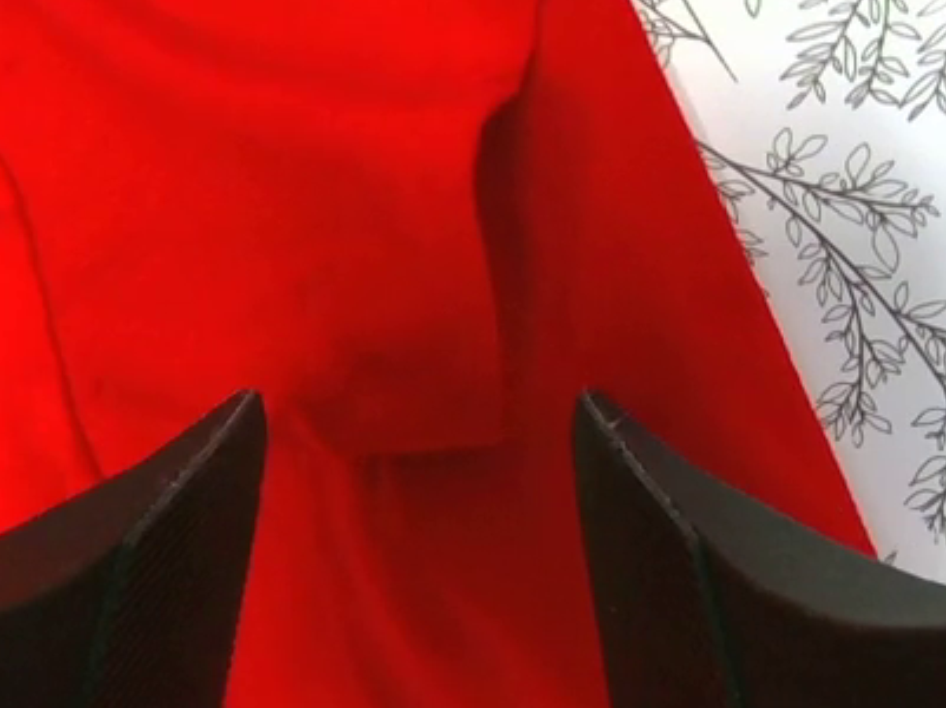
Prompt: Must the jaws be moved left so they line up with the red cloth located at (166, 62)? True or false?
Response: True.

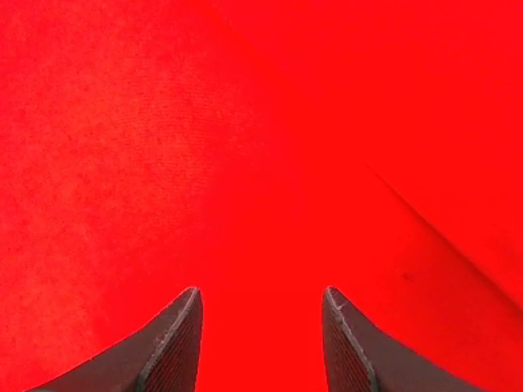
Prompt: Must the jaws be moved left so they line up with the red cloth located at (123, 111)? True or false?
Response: True.

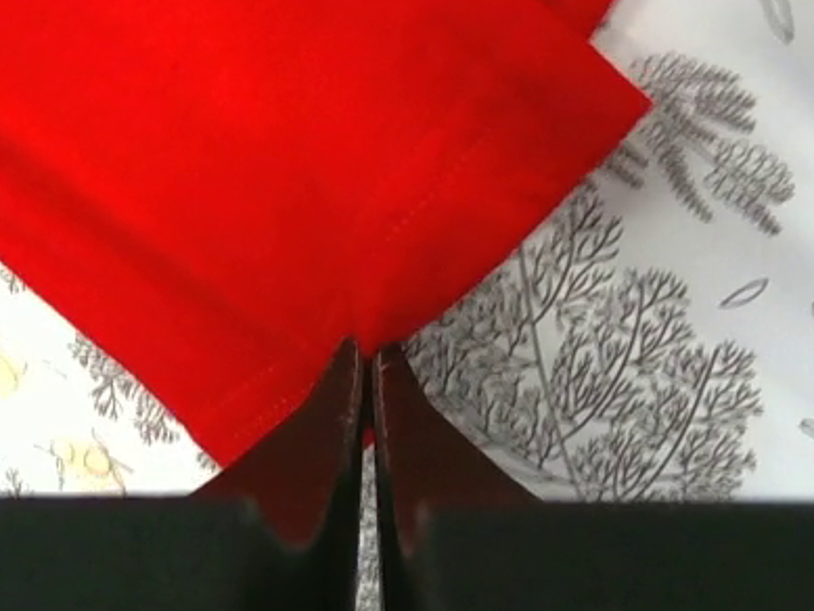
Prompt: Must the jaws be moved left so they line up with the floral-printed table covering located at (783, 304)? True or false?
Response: False.

